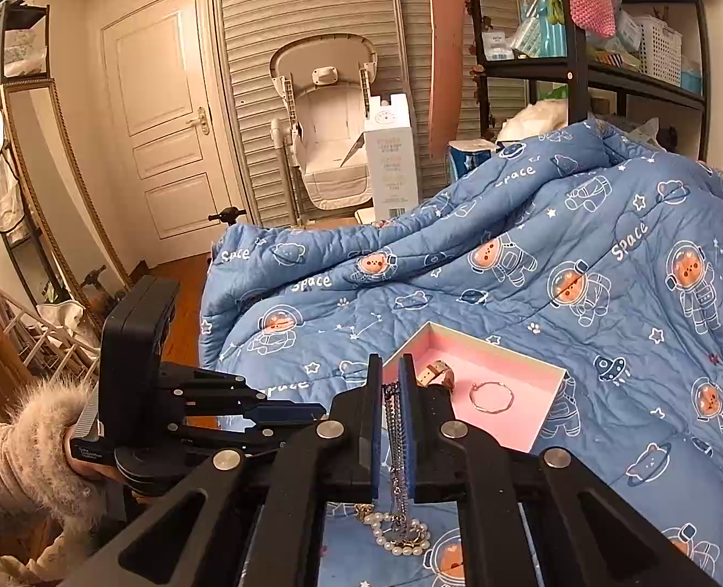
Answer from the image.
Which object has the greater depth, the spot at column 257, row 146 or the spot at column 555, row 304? the spot at column 257, row 146
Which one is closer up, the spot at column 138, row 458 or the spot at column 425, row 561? the spot at column 138, row 458
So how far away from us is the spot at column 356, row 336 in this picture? approx. 50.5 centimetres
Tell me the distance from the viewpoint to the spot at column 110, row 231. approx. 197.6 centimetres
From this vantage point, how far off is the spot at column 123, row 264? approx. 211.7 centimetres
